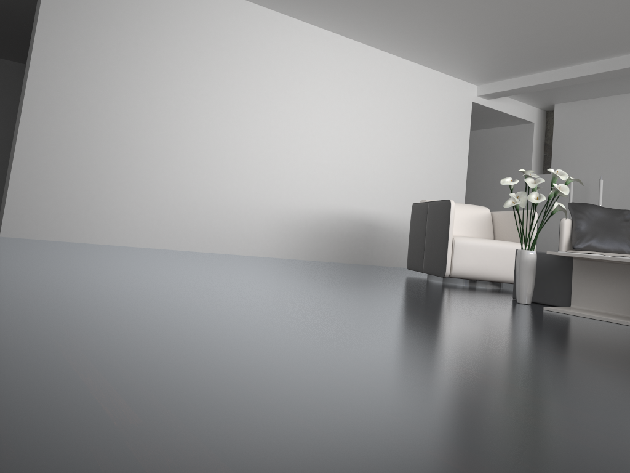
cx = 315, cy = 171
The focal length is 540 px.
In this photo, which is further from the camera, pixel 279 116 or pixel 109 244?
pixel 279 116

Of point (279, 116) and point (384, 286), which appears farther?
point (279, 116)

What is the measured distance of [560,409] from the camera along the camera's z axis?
977mm

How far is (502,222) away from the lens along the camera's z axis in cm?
479

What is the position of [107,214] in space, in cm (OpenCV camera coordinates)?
(-175, 36, 457)

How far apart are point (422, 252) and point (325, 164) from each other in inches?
64.7

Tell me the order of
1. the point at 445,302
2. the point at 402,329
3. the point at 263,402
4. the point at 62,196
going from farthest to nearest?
the point at 62,196
the point at 445,302
the point at 402,329
the point at 263,402

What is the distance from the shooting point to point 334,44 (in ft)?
19.6

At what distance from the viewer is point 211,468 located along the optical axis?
592 mm

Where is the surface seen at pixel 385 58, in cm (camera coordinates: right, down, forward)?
(83, -133, 641)

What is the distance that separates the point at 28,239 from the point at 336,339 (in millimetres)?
3588

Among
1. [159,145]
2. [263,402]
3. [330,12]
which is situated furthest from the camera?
[330,12]

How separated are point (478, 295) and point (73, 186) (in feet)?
10.6

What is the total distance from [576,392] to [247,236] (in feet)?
14.3

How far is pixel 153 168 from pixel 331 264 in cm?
194

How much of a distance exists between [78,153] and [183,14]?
1592 mm

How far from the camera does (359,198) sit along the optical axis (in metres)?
6.11

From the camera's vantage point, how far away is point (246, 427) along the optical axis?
0.72 metres

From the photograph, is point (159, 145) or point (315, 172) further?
point (315, 172)

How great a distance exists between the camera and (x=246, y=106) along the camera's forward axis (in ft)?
17.5

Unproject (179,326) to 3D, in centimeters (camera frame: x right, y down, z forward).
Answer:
(-34, 39, 137)

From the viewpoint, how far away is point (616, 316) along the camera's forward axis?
2.82m

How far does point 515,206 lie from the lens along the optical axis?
3.08m
